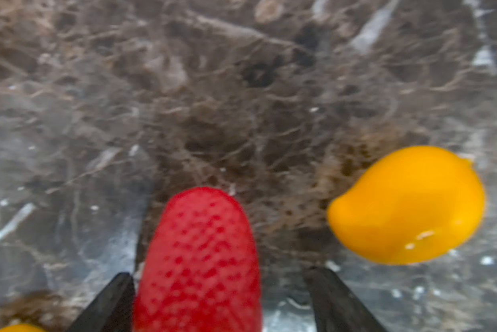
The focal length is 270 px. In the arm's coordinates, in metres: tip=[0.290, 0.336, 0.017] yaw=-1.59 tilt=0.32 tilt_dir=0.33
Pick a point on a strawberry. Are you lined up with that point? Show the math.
Strawberry: pixel (197, 314)
Spot straight below the gripper: (222, 285)
Error right in the image ≈ -0.004 m
Error up in the image ≈ 0.010 m (as if seen from straight overhead; perspective puts the point's pixel below the landing spot)
Image right, in the arm's axes = (cos(yaw), sin(yaw)) = (cos(-1.59), sin(-1.59)) = (-0.019, -1.000)
Image up, in the arm's axes = (-sin(yaw), cos(yaw)) = (1.000, -0.019)
Move = error right × image right + error up × image up = -0.004 × (-0.019, -1.000) + 0.010 × (1.000, -0.019) = (0.010, 0.004) m
Goal = tip + move = (0.290, 0.336) + (0.010, 0.004) = (0.300, 0.340) m
Distance to move = √(0.010² + 0.004²) = 0.011 m
Lined up (within 0.02 m)? 0.011 < 0.02, so yes
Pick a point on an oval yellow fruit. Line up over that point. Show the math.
Oval yellow fruit: pixel (410, 211)
Spot straight below the gripper: (222, 285)
Error right in the image ≈ 0.051 m
Error up in the image ≈ 0.034 m
Image right, in the arm's axes = (cos(yaw), sin(yaw)) = (cos(-1.59), sin(-1.59)) = (-0.019, -1.000)
Image up, in the arm's axes = (-sin(yaw), cos(yaw)) = (1.000, -0.019)
Move = error right × image right + error up × image up = 0.051 × (-0.019, -1.000) + 0.034 × (1.000, -0.019) = (0.033, -0.052) m
Goal = tip + move = (0.290, 0.336) + (0.033, -0.052) = (0.323, 0.284) m
Distance to move = √(0.033² + (-0.052)²) = 0.062 m
Lined up already (within 0.02 m)? 0.062 ≥ 0.02, so no
